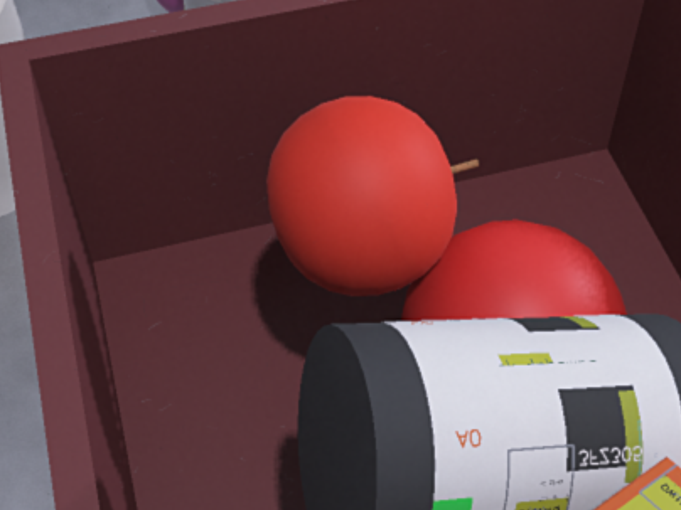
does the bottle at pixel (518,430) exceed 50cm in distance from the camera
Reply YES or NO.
NO
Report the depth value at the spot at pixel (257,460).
about 43.1cm
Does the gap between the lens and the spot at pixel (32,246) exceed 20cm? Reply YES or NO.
YES
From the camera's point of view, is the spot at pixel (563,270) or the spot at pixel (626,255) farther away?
the spot at pixel (626,255)
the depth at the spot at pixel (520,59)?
about 46.2cm
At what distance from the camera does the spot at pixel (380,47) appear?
about 43.6cm
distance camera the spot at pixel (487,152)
about 50.3cm
